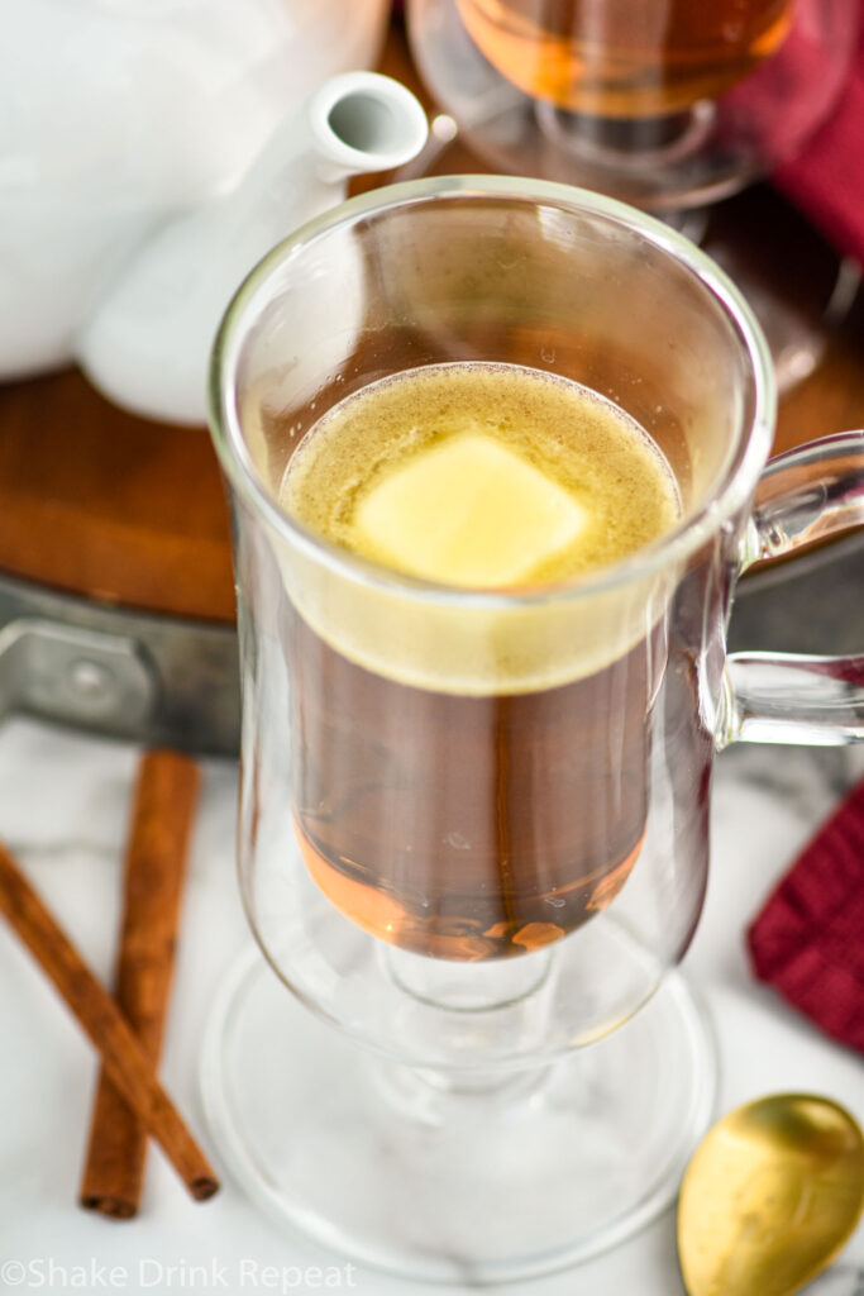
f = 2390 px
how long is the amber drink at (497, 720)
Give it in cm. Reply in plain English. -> Roughly 8.2 centimeters.
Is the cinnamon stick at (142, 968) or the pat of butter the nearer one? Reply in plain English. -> Looks like the pat of butter.
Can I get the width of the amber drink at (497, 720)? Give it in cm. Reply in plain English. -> Maybe 5.3 centimeters.
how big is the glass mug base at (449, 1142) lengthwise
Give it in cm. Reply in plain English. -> Looks like 8.4 centimeters.
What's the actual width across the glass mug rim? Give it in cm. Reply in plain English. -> Best guess: 7.3 centimeters.
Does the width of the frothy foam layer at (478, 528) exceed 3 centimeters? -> yes
